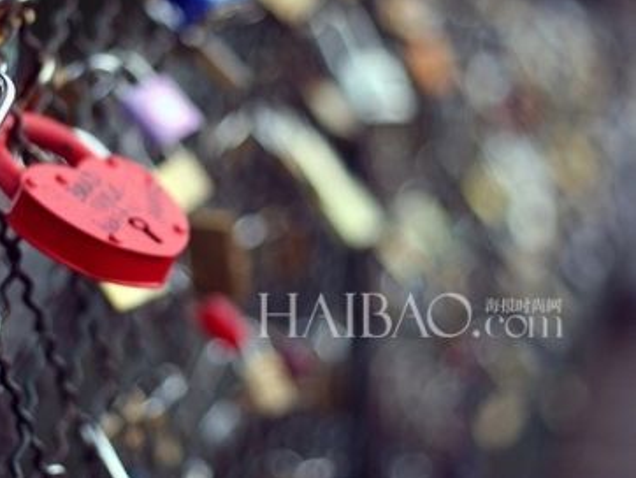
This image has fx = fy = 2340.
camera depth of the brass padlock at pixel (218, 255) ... 1.14 m
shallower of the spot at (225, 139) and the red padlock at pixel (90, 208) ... the red padlock at pixel (90, 208)
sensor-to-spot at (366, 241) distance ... 1.45 m
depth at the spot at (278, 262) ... 1.39 m
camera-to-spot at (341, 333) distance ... 1.46 m
